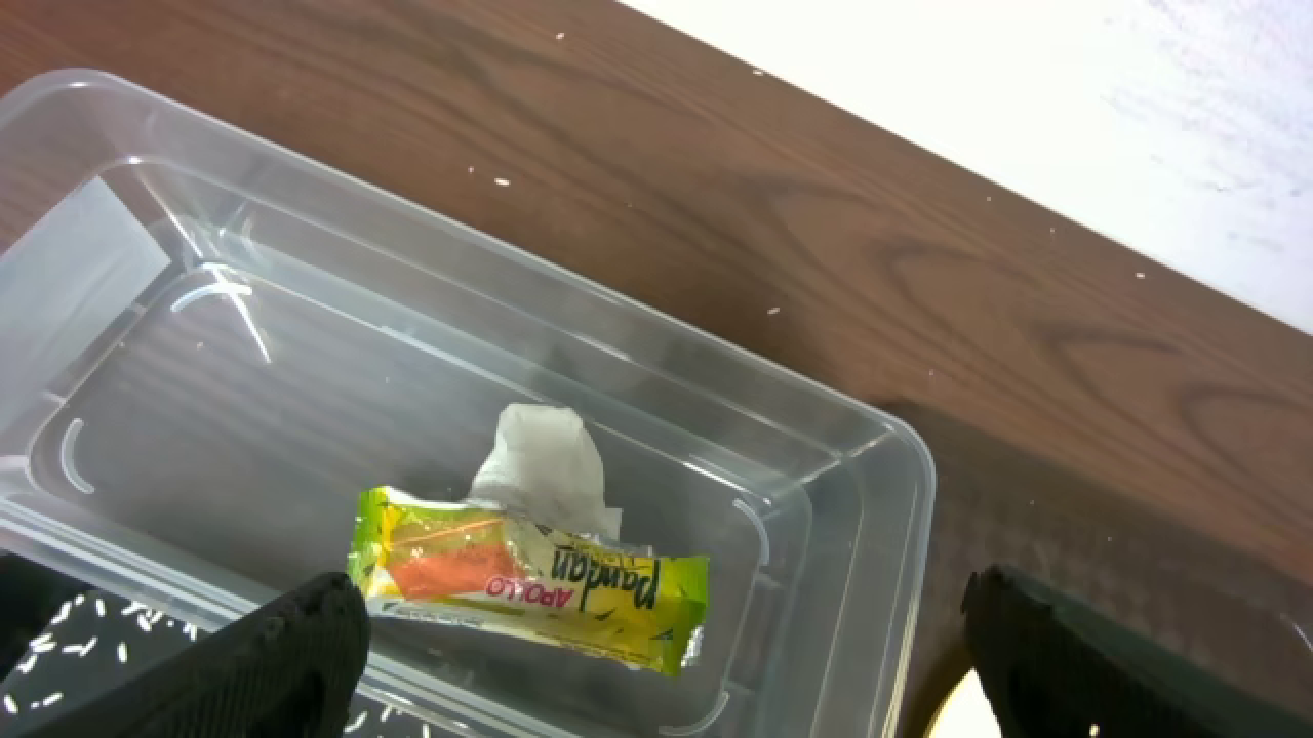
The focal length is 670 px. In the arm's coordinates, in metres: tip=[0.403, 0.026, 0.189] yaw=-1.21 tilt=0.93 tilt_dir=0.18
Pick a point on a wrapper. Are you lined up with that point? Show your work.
Wrapper: at (454, 562)
Spot straight below the gripper: (541, 658)
Error right in the picture ≈ -0.037 m
Error up in the picture ≈ 0.031 m
Picture right, in the arm's axes = (cos(yaw), sin(yaw)) = (cos(-1.21), sin(-1.21)) = (0.353, -0.936)
Picture up, in the arm's axes = (-sin(yaw), cos(yaw)) = (0.936, 0.353)
Move = error right × picture right + error up × picture up = -0.037 × (0.353, -0.936) + 0.031 × (0.936, 0.353) = (0.016, 0.046) m
Goal = tip + move = (0.403, 0.026) + (0.016, 0.046) = (0.419, 0.072) m
Length of the move = √(0.016² + 0.046²) = 0.049 m
Lined up (within 0.02 m)? 0.049 ≥ 0.02, so no
